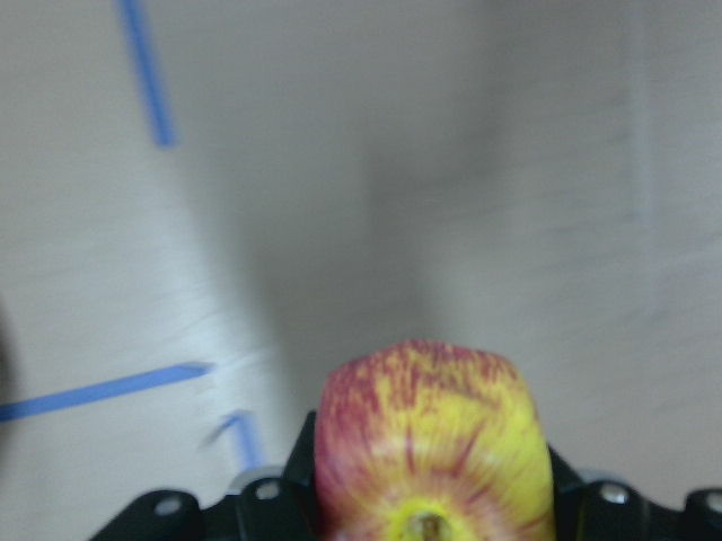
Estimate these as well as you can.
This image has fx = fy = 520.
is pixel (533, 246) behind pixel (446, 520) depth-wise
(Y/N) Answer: Y
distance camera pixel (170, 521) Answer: I'd estimate 10.3 cm.
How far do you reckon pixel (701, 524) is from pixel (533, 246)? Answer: I'd say 18.4 cm.
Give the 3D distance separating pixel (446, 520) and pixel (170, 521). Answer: Just about 5.7 cm.
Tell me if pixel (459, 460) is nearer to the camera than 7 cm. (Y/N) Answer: N
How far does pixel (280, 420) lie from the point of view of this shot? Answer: Roughly 28.3 cm.
